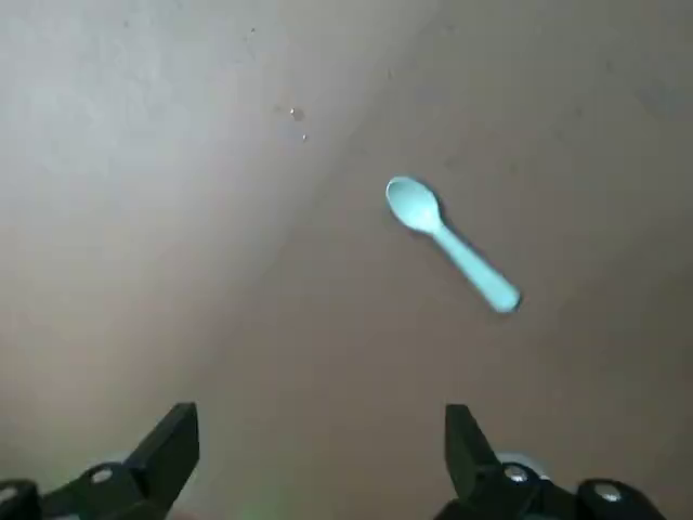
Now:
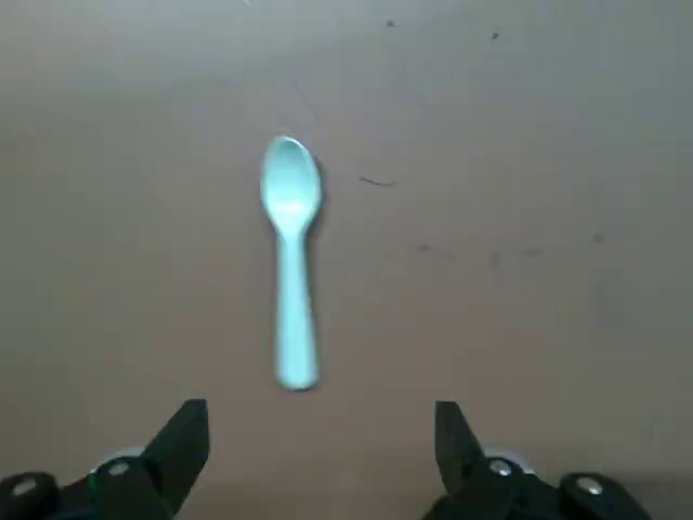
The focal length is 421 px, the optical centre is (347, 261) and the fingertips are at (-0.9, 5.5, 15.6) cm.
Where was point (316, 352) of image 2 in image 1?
[506, 282]
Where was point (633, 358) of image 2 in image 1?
out of view
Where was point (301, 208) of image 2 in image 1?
[431, 210]
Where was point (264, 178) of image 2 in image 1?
[397, 212]
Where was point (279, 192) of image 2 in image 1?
[412, 212]
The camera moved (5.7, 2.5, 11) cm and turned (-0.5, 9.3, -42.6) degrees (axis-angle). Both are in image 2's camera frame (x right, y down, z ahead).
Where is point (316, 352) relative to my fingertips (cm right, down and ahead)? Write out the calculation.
Match in image 1: (506, 282)
Lens distortion: small
Corrected for the turn = (506, 282) rotated by (0.5, -9.3, 42.6) degrees = (386, 352)
Disparity in x = 386 - 316 = 70 px
Pixels from centre = 386 - 347 = 39 px
Depth = (focal length * move right - pixels from centre * move ahead) / disparity = (421 * 5.7 - 39 * 11) / 70 = (2399.7 - 429) / 70 = 1970.7 / 70 = 28.2 cm
Right of the camera = (x - centre x) * depth / focal length = (316 - 347) * 28.2 / 421 = -2.1 cm
Down from the camera = (y - centre y) * depth / focal length = (352 - 261) * 28.2 / 421 = 6.1 cm
From the fingertips = (right, down, depth) - fingertips = (-2.1, 6.1, 28.2) - (-0.9, 5.5, 15.6) = (-1.2, 0.6, 12.6) cm
Would closing now pinch that exact spot? no
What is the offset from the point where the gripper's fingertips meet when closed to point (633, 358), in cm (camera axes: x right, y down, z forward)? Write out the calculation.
Match in image 1: out of view, so can't triangulate
Estimated depth: about 23.8 cm
Right of the camera: about 16.4 cm
Down from the camera: about 5.5 cm
From the fingertips = (right, down, depth) - fingertips = (16.4, 5.5, 23.8) - (-0.9, 5.5, 15.6) = (17.3, 0.0, 8.2) cm
Would closing now pinch that exact spot? no
